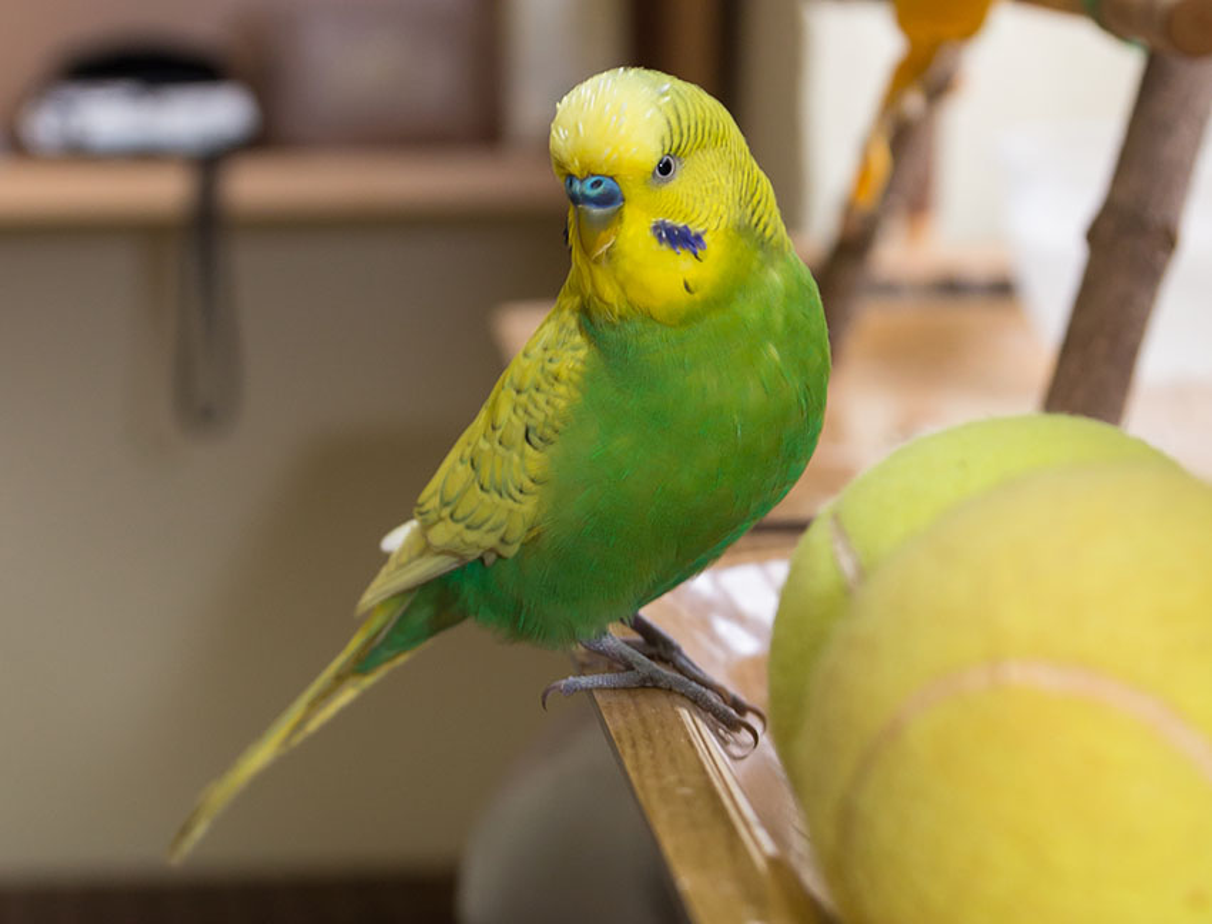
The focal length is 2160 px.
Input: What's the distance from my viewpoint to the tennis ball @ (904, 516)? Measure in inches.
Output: 12.2
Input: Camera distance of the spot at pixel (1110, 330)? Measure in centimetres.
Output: 40.8
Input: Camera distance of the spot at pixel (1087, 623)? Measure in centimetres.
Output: 26.4
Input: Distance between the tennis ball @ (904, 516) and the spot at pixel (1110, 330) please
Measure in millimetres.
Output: 117
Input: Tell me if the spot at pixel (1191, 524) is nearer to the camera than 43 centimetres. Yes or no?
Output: Yes.
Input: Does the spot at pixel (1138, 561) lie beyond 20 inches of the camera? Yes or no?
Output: No.
